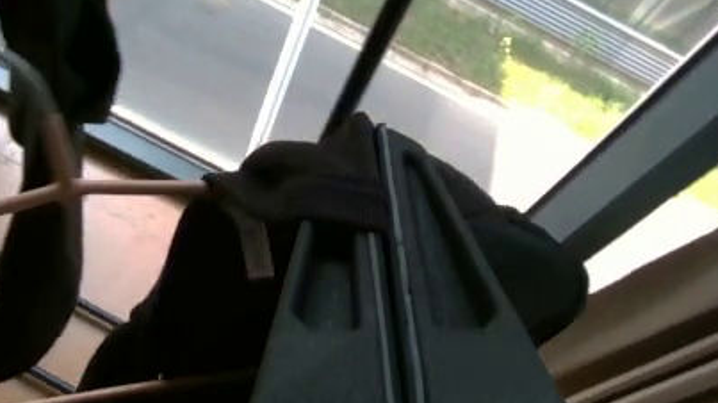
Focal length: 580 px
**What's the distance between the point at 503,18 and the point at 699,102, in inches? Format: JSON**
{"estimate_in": 12.2}

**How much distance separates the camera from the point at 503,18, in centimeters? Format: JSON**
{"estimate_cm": 92.5}

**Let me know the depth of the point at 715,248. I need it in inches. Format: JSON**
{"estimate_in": 36.9}

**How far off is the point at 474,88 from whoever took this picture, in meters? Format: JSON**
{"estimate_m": 1.045}

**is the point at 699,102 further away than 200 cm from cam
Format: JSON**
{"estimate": false}

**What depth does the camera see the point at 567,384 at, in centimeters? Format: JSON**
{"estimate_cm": 121.5}

